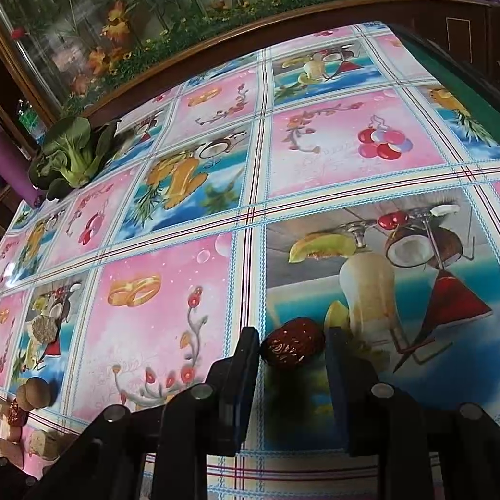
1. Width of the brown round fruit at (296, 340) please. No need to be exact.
Just about 2 cm.
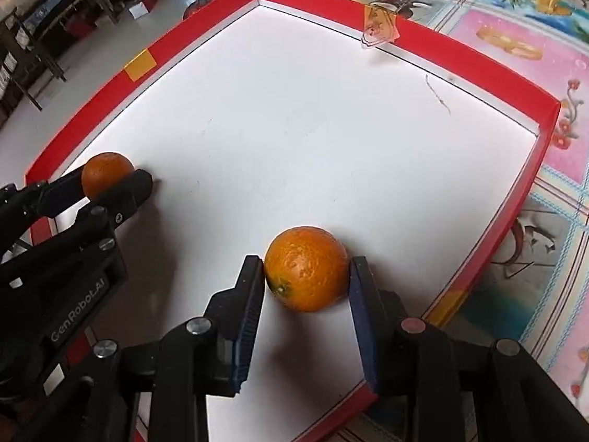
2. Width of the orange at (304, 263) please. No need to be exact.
Just about 3 cm.
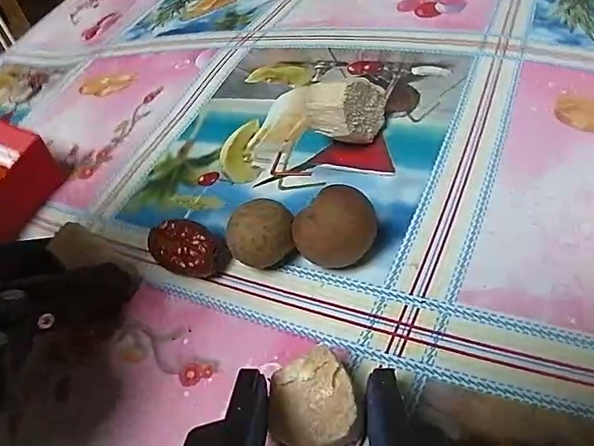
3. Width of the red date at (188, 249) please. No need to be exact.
Just about 2 cm.
